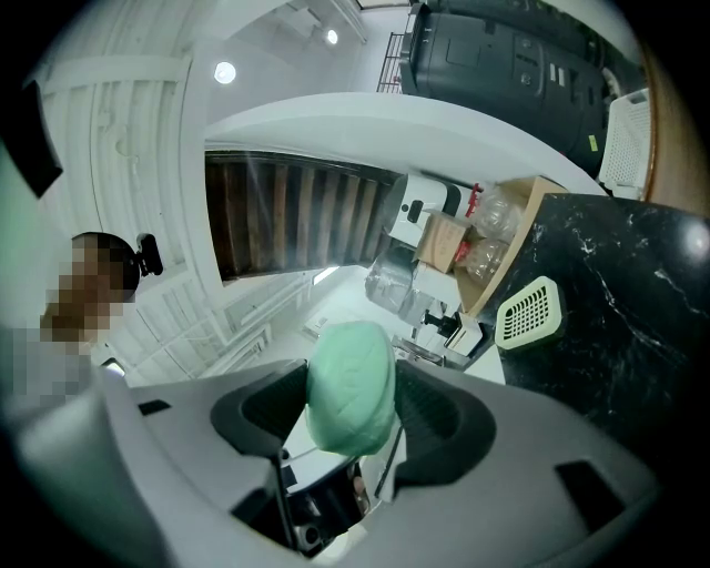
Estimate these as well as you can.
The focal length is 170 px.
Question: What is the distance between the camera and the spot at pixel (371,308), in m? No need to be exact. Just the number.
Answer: 3.63

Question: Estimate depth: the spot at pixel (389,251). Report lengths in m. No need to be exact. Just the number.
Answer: 1.73

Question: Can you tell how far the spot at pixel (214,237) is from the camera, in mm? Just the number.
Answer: 1340

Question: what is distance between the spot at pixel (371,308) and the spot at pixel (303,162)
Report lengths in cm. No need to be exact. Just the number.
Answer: 298

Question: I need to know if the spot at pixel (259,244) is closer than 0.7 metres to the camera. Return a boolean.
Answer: false

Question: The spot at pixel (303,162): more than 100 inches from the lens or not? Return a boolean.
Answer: false

